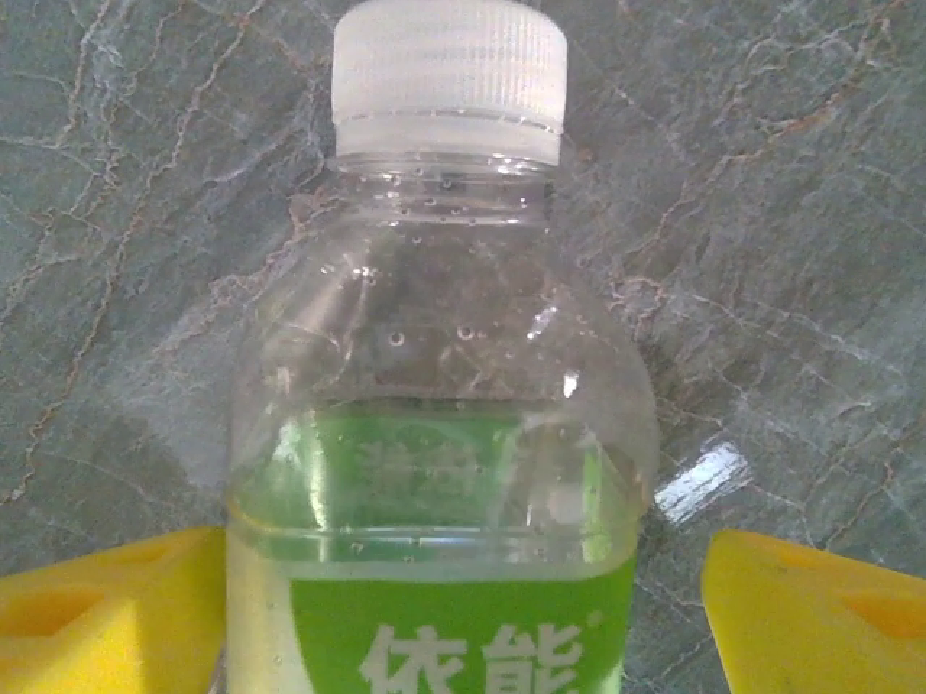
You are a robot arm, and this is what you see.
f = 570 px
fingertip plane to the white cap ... 2 centimetres.
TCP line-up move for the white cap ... 0 centimetres to the left, 7 centimetres up.
